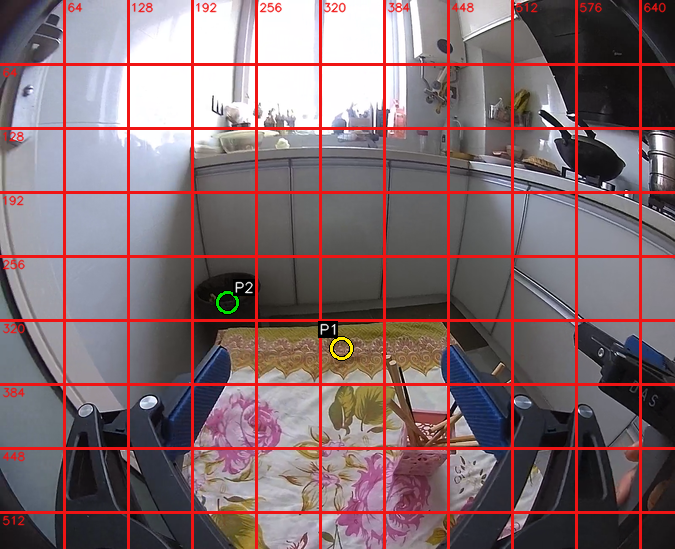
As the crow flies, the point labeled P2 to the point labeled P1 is 44cm.
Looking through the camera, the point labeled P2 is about 81cm away.
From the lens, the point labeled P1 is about 60cm away.
